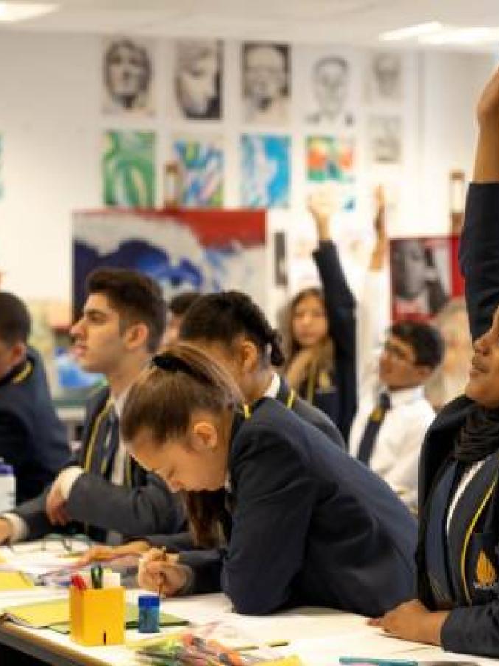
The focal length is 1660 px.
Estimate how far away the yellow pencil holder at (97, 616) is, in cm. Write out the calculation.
Edge pixels: (97, 588), (97, 646)
Actual size ≈ 12.7 cm
Size in pixels = 646 - 588 = 58 px
Depth = focal length * actual size / size in pixels = 1660 * 12.7 / 58 = 363.5 cm
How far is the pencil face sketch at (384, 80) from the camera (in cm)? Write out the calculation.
Edge pixels: (384, 51), (384, 101)
Actual size ≈ 34.3 cm
Size in pixels = 101 - 51 = 50 px
Depth = focal length * actual size / size in pixels = 1660 * 34.3 / 50 = 1138.8 cm
